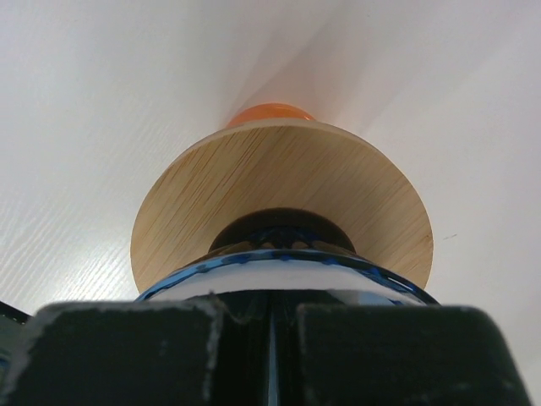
Q1. Please tell me whether point (458,156) or point (327,33) is farther from the camera.
A1. Point (458,156) is the farther one.

Q2. From this vantage point, how far off is point (450,18)?
A2. Around 0.223 m.

Q3. What's the range from the camera to point (51,158)?
A3. It's about 0.258 m away.

Q4. Is point (161,73) nearer to the camera than point (237,253), or the other way round?
A4. point (237,253)

Q5. depth of point (391,19)
A5. 0.223 m or so.

